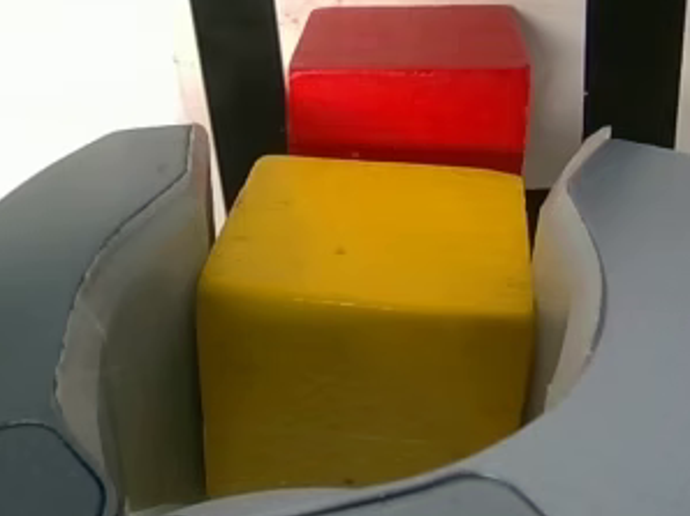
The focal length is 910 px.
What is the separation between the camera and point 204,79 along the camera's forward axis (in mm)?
197

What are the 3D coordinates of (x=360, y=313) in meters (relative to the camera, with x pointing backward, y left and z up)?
(-0.111, -0.002, -0.007)

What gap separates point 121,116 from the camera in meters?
0.203

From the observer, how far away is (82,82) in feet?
0.651

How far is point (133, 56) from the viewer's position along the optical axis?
0.195 meters

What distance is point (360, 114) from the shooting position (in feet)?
0.502

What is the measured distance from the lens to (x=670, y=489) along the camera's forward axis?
6.5 centimetres

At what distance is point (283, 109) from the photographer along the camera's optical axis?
0.199 m

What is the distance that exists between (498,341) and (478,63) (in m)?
0.057

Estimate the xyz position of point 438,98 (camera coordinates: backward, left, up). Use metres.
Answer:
(-0.151, -0.015, 0.026)

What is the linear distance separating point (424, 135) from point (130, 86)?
0.078 metres

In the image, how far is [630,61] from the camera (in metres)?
0.190

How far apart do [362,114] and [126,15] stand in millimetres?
69

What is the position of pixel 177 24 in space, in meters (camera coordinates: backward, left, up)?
(-0.190, 0.036, 0.051)

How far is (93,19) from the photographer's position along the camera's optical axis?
19.1cm
